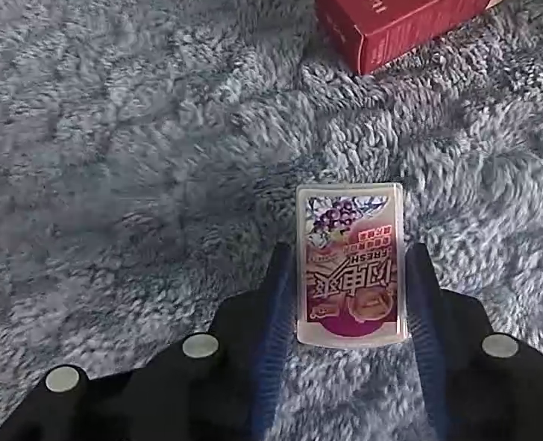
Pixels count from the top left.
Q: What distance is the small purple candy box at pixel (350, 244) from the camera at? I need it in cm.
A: 12
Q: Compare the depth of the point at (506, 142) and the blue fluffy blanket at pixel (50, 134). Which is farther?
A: blue fluffy blanket at pixel (50, 134)
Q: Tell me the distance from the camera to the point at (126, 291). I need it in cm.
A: 14
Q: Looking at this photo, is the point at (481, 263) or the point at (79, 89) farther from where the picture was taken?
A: point at (79, 89)
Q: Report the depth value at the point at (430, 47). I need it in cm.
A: 14
